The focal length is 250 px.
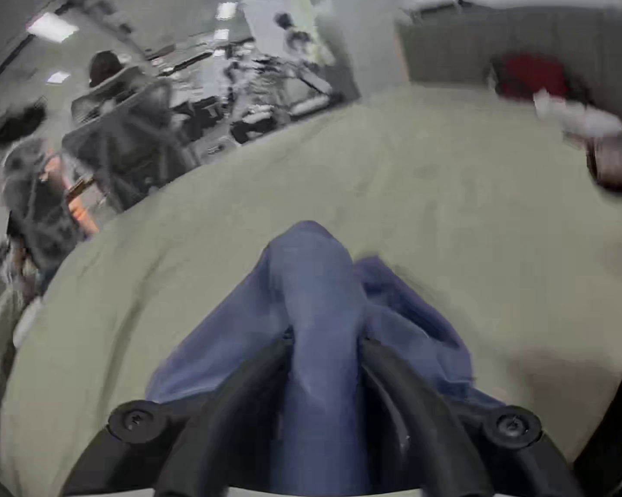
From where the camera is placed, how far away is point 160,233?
49.4 cm

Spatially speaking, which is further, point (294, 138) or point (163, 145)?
point (163, 145)

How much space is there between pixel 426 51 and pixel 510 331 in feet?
3.864

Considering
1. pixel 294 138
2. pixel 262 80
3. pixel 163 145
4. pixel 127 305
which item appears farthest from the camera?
pixel 262 80

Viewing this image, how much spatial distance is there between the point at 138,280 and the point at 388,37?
3.626 m

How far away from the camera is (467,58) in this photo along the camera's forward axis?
0.624 meters

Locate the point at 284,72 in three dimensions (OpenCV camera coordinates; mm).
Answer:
(-375, -2241, 2615)

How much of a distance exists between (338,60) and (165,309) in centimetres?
340.7

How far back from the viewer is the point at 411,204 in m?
0.271

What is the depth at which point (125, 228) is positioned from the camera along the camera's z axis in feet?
2.213

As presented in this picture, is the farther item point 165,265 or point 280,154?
point 280,154

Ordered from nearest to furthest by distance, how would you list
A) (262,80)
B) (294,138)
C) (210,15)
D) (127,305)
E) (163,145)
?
(127,305) → (294,138) → (163,145) → (262,80) → (210,15)

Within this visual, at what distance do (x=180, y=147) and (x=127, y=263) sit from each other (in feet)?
2.800

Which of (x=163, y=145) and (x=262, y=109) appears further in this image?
(x=262, y=109)

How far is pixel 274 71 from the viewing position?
2777 millimetres

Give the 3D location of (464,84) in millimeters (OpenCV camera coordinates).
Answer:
(589, -619, 680)

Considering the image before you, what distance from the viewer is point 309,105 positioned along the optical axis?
254.7 centimetres

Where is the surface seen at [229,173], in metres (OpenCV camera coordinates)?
(-0.225, -0.199, 0.630)

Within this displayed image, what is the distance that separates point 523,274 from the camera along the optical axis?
150 millimetres

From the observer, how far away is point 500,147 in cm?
30.1

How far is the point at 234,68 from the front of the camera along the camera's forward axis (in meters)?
2.744

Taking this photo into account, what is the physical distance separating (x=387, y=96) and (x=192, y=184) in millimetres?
772

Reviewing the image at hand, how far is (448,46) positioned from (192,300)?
117.3cm
